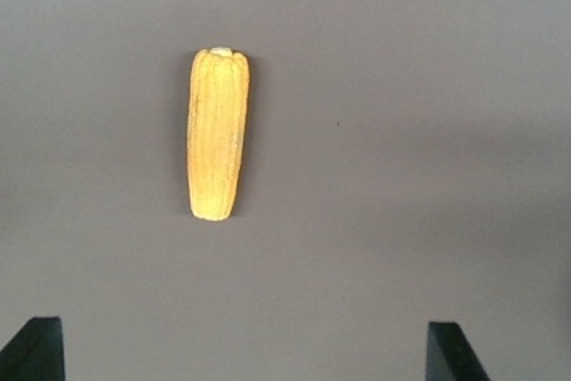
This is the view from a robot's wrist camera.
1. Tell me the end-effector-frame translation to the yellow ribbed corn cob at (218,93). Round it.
Left by 5 cm / up by 3 cm / forward by 37 cm.
